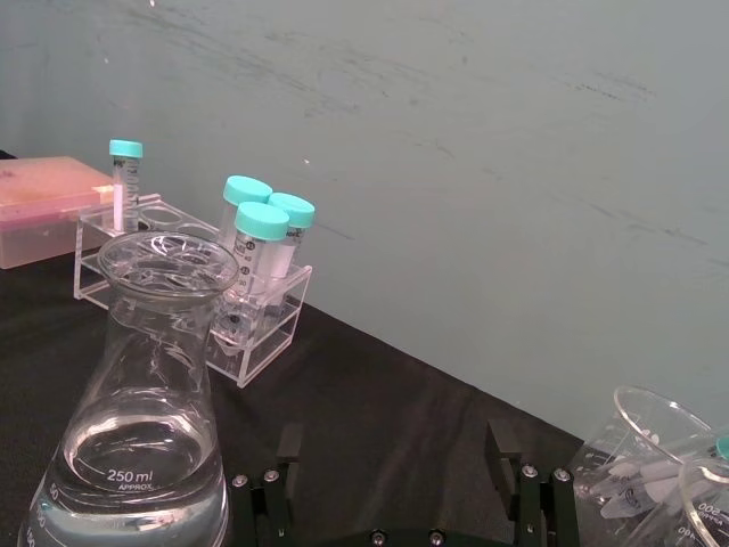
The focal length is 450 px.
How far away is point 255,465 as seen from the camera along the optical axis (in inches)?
11.13

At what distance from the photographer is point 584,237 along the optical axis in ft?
1.977

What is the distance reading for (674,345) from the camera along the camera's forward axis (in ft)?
1.999

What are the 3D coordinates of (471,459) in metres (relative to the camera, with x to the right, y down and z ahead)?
(0.082, 0.142, 0.342)

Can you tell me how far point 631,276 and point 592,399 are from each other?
200 millimetres

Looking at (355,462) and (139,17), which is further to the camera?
(139,17)

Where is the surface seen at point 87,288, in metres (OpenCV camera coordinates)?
(-0.215, 0.011, 0.347)

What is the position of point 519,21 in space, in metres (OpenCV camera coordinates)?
(0.193, -0.312, 0.547)

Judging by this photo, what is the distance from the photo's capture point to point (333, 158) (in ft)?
2.245

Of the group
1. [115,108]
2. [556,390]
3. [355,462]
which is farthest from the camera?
[115,108]

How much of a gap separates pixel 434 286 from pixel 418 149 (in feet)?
0.680

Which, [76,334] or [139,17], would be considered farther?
[139,17]

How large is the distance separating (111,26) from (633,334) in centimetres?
94.8

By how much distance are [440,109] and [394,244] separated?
0.206m

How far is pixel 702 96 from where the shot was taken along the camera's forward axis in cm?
51.2

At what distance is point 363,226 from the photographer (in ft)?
2.307

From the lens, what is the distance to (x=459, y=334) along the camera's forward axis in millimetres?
709

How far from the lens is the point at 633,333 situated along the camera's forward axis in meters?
0.621

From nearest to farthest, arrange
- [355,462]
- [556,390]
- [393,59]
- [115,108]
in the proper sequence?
[355,462], [393,59], [556,390], [115,108]

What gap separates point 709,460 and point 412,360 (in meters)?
0.224

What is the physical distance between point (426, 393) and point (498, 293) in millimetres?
328

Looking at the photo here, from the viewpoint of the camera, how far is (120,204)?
0.322m

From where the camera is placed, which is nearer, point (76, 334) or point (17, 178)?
point (76, 334)
